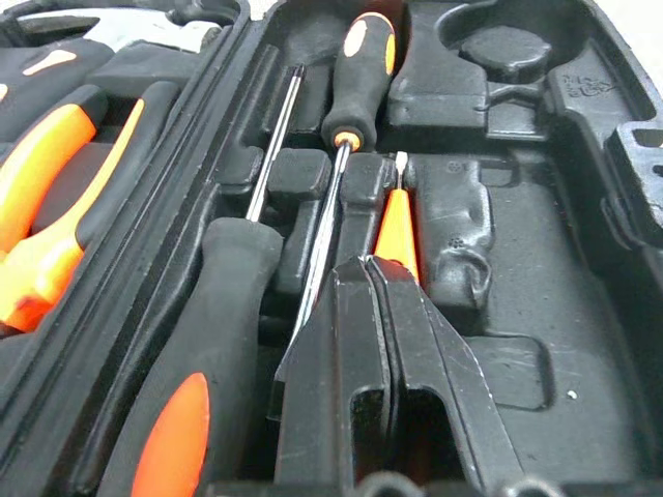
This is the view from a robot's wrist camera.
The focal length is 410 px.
In camera coordinates, the slim red screwdriver at (396, 222) has a depth of 11.5 centimetres.
The scene depth at the surface at (228, 157) is 13.4 centimetres.
The depth of the surface at (64, 165) is 14.1 centimetres.
From where the picture was taken, the surface at (455, 319) is about 10.1 centimetres away.
The range from the camera to the surface at (586, 209) is 12.0 centimetres.
The surface at (516, 34) is at a depth of 17.4 centimetres.
From the lens, the surface at (222, 89) is about 15.1 centimetres away.
